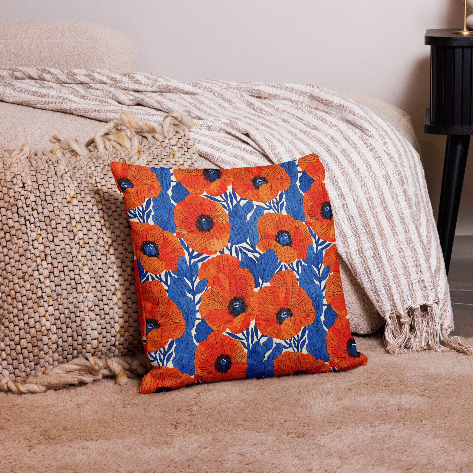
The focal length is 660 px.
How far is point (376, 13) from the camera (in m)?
2.04
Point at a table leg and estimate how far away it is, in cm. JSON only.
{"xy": [451, 191], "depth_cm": 159.0}
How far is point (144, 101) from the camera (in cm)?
157.0
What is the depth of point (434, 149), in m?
2.08
